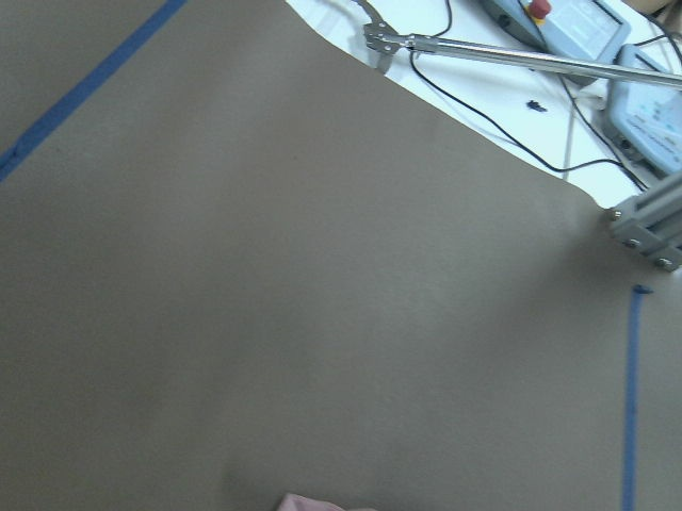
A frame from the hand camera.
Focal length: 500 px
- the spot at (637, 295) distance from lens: 0.384 m
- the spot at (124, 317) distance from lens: 0.233 m
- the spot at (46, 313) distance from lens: 0.221 m
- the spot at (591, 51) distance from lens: 0.688 m
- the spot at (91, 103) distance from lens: 0.275 m
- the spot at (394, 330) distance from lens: 0.287 m
